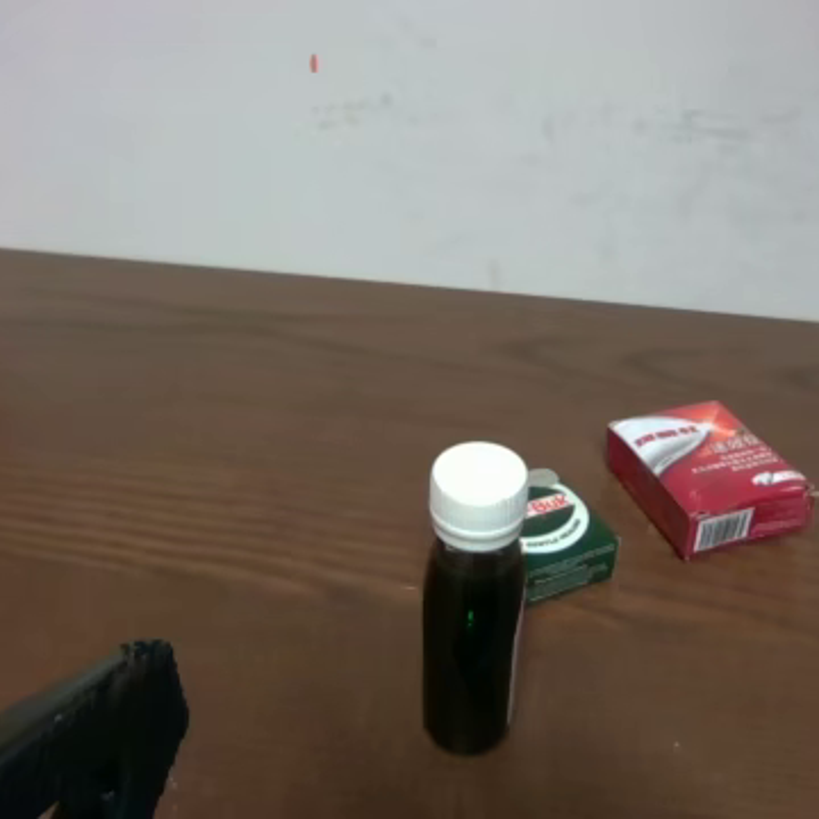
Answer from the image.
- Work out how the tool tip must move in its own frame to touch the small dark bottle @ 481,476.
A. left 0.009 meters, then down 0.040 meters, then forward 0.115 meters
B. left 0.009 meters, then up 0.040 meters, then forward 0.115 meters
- A
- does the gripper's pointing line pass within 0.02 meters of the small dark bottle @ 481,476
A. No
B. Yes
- A
